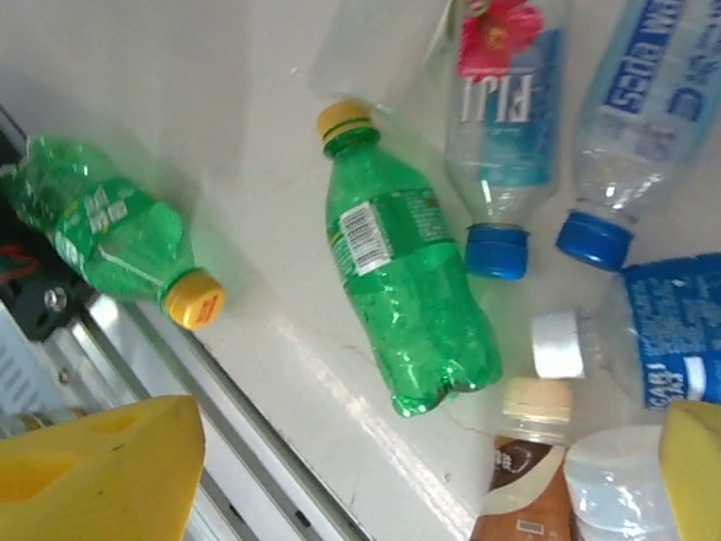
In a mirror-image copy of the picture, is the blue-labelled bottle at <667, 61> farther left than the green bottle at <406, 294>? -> Yes
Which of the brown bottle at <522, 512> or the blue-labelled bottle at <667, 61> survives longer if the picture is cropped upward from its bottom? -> The blue-labelled bottle
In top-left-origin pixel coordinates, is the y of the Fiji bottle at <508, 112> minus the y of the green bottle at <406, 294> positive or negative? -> Negative
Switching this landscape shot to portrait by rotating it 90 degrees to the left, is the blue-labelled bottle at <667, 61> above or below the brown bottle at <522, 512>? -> Above
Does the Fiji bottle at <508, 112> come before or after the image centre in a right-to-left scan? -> Before
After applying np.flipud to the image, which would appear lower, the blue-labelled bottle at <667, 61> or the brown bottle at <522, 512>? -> The blue-labelled bottle
